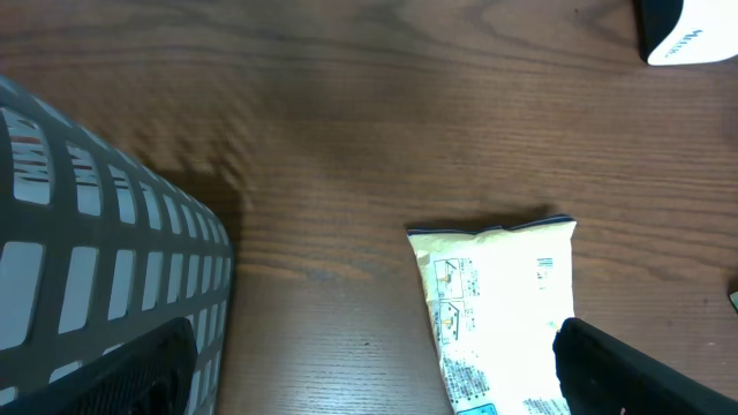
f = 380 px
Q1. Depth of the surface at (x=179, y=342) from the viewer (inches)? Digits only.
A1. 3.6

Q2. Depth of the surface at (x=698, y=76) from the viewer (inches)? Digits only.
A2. 13.9

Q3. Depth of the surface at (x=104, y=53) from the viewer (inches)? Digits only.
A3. 14.0

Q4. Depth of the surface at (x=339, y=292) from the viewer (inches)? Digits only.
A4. 12.8

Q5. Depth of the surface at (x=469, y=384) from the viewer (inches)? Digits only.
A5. 10.8

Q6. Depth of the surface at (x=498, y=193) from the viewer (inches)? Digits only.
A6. 13.3

